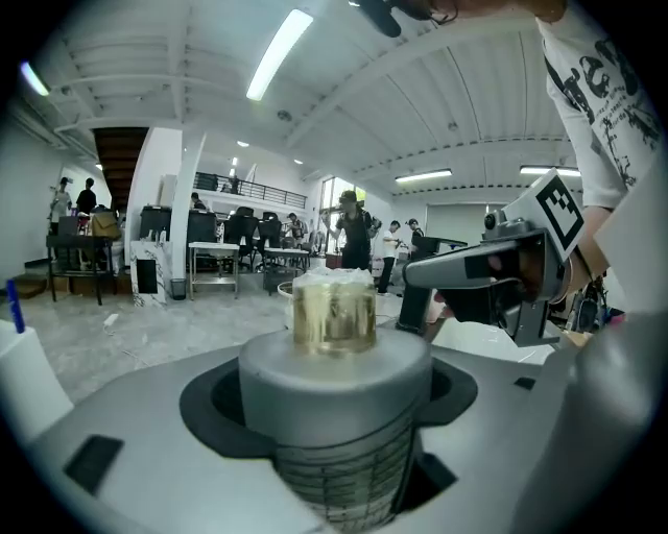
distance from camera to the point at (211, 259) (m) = 2.57
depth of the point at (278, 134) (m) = 2.49
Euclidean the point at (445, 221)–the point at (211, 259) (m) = 6.21
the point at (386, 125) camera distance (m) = 2.05
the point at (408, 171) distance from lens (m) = 3.42
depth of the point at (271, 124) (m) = 2.19
